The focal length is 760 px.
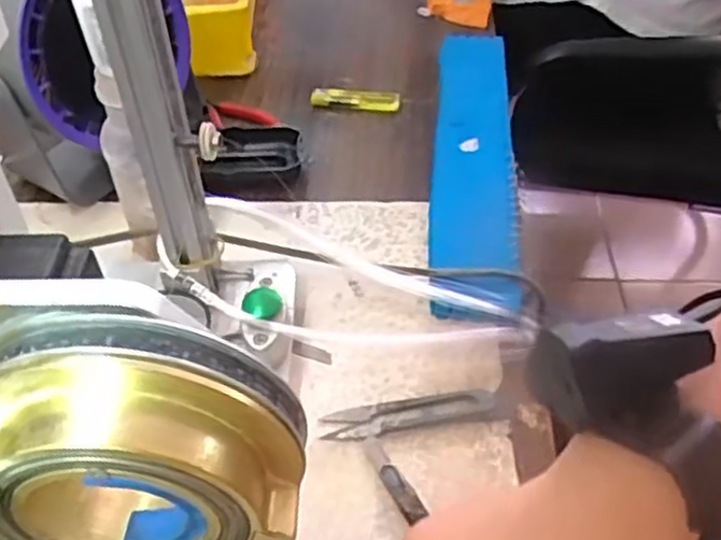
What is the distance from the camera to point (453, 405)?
1.502 ft

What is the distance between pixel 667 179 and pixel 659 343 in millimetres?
766

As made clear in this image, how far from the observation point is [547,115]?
3.056ft

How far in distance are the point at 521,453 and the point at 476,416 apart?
0.109ft

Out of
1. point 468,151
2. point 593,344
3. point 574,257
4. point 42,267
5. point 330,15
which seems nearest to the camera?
point 593,344

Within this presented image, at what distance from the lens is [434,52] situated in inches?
28.79

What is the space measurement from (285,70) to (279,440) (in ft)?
1.72

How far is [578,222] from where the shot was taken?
1576mm

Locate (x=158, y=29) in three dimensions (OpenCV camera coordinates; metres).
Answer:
(-0.098, -0.117, 0.369)

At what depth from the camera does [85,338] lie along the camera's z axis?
241 millimetres

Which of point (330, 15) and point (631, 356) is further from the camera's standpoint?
point (330, 15)

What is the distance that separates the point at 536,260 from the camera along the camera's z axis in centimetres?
139.6

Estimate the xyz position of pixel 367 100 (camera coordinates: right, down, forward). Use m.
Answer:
(0.006, -0.149, 0.668)

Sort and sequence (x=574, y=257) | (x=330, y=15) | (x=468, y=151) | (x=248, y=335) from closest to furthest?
(x=248, y=335)
(x=468, y=151)
(x=330, y=15)
(x=574, y=257)

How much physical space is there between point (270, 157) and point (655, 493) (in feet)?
1.33

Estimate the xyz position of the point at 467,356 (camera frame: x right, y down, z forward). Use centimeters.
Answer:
(6.8, 5.5, 48.6)

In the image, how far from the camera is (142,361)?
0.771ft

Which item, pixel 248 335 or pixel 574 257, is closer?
pixel 248 335

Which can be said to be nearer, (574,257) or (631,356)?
(631,356)

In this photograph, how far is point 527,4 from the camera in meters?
0.95

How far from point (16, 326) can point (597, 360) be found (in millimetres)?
212

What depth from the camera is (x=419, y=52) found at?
73.3 cm

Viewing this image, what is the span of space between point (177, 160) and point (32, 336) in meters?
0.18
